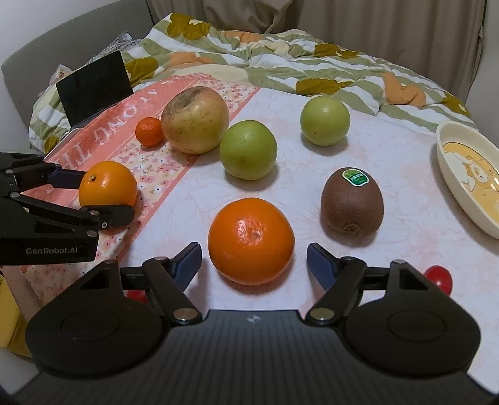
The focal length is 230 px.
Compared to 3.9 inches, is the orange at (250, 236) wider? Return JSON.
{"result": false}

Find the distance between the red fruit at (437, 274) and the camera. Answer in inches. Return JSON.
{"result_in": 5.0}

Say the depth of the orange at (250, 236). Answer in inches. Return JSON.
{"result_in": 5.4}

